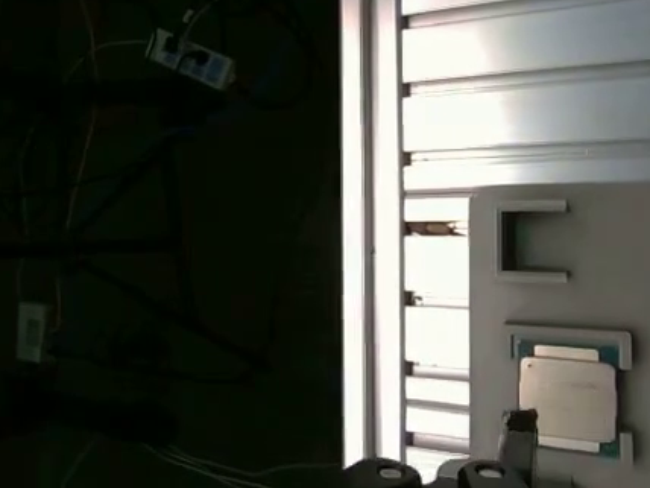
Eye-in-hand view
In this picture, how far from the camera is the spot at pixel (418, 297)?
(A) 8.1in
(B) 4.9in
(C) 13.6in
(C)

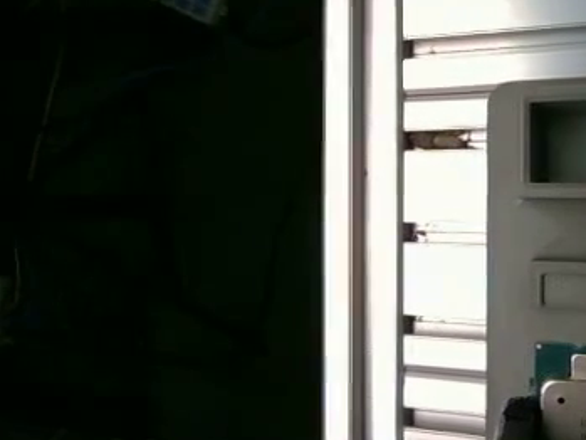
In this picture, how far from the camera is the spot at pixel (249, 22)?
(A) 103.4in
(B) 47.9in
(B)

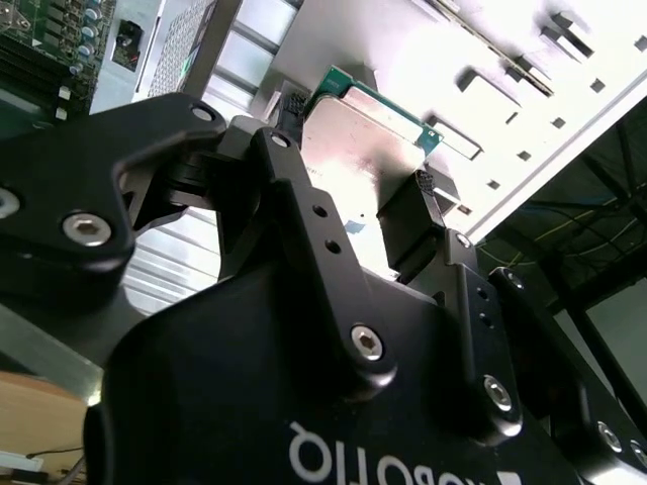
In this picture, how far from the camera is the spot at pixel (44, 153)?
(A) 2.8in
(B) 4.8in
(A)

